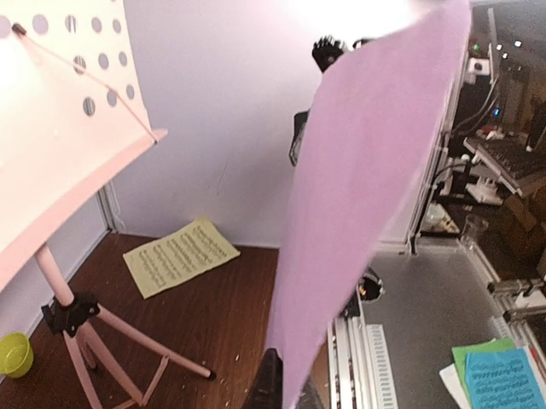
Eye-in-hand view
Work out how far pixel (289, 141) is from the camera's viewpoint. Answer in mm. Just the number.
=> 733
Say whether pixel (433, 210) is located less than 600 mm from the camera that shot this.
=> No
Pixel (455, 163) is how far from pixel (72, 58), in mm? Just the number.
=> 845
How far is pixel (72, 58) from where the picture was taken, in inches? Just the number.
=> 7.3
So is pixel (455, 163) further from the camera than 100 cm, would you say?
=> No
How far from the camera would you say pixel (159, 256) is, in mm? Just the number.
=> 769
